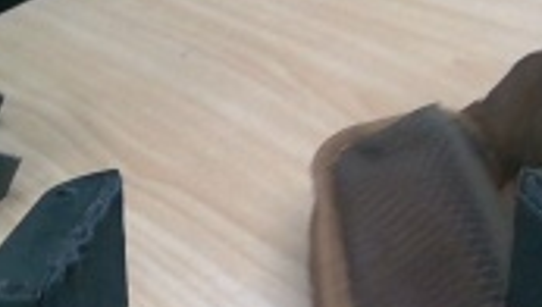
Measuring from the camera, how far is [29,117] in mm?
399

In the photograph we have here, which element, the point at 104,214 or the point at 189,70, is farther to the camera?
the point at 189,70

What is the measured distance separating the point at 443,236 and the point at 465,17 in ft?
0.798

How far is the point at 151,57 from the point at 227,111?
89mm

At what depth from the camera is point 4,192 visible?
33.4 centimetres

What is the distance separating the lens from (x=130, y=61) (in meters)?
0.431

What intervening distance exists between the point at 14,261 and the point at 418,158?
173 millimetres

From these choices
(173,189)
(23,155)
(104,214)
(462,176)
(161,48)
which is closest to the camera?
(104,214)

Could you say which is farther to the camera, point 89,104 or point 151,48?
point 151,48

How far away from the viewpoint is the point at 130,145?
0.359m

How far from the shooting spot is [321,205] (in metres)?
0.239

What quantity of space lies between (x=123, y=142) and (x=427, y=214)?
20.0 centimetres

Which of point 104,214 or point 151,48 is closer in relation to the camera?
point 104,214

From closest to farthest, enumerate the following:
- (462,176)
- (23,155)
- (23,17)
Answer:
(462,176) < (23,155) < (23,17)

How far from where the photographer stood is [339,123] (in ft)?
1.133

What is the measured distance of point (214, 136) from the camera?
1.162 feet

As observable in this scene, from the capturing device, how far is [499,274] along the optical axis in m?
0.182

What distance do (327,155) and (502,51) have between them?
0.546 ft

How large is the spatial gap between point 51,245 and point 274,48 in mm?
348

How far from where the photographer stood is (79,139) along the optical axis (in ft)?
1.224

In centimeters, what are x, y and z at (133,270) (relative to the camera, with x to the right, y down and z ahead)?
(-5.9, 5.0, 28.6)

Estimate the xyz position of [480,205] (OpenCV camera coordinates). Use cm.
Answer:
(6.2, 1.5, 20.1)

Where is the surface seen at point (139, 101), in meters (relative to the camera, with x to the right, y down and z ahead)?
(-0.076, -0.030, 0.392)
